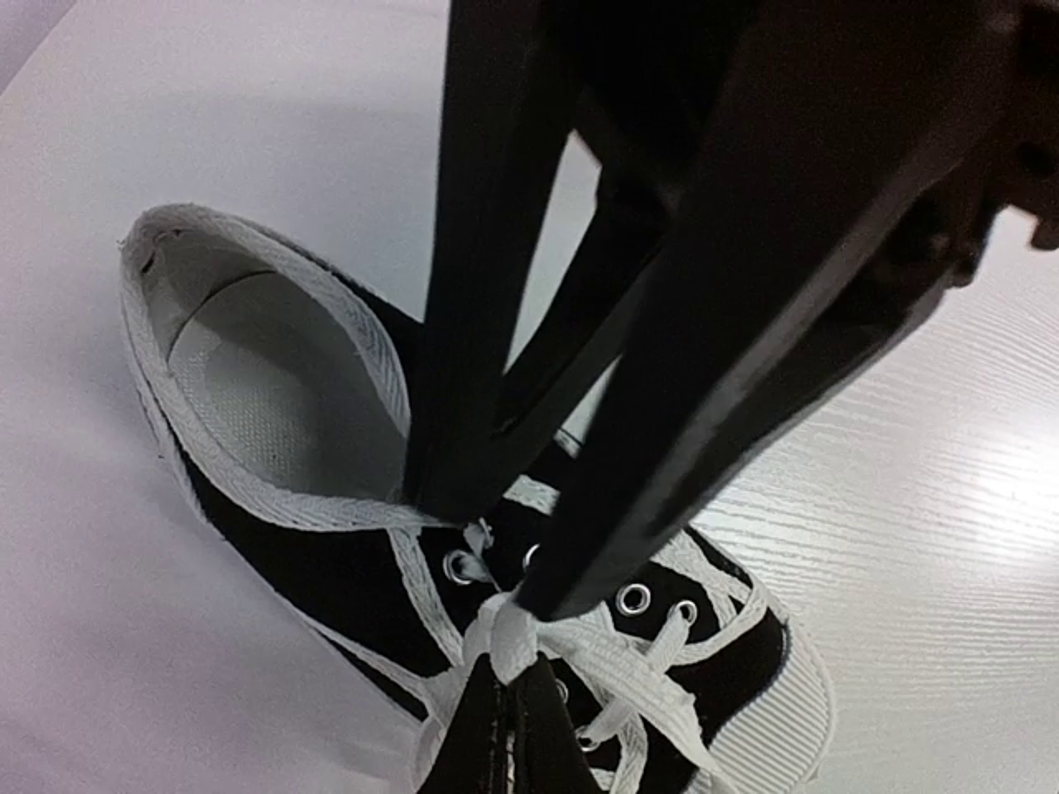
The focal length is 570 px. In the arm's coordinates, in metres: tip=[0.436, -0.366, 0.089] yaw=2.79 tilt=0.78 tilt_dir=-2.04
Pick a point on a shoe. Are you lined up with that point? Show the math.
Shoe: at (255, 343)
Where the gripper would land, going straight down: (484, 634)
Gap right in the image ≈ -0.068 m
Gap up in the image ≈ 0.079 m
Image right, in the arm's axes = (cos(yaw), sin(yaw)) = (cos(2.79), sin(2.79)) = (-0.939, 0.344)
Image up, in the arm's axes = (-sin(yaw), cos(yaw)) = (-0.344, -0.939)
Move = gap right × image right + gap up × image up = -0.068 × (-0.939, 0.344) + 0.079 × (-0.344, -0.939) = (0.037, -0.098) m
Goal = tip + move = (0.436, -0.366) + (0.037, -0.098) = (0.473, -0.464) m
Length of the move = √(0.037² + (-0.098)²) = 0.105 m
Lined up (within 0.02 m)? 0.105 ≥ 0.02, so no
